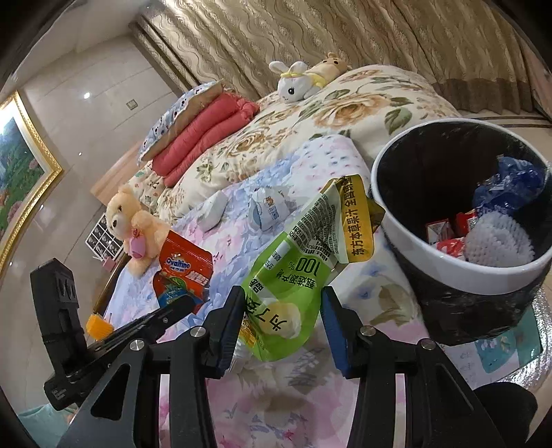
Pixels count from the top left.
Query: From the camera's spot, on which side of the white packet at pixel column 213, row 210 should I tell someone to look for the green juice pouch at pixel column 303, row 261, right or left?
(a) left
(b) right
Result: b
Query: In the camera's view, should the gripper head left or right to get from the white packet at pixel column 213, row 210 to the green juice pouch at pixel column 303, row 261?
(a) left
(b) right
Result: b
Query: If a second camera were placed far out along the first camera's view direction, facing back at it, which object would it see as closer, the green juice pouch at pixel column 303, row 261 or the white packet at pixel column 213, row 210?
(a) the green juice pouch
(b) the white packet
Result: b
